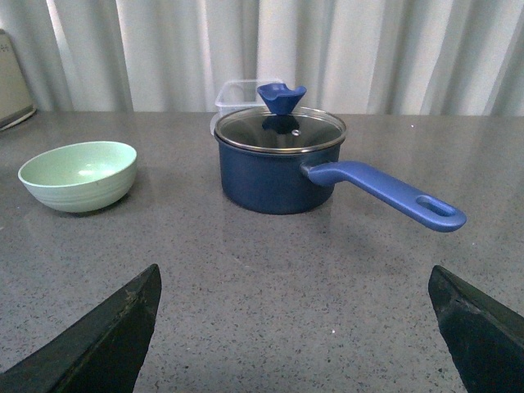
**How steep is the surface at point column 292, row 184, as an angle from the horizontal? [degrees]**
85

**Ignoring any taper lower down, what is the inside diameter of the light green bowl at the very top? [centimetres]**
12.6

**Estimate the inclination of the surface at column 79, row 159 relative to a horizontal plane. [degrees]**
70

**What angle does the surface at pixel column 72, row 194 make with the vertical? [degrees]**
14

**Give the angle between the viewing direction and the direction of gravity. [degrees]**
60

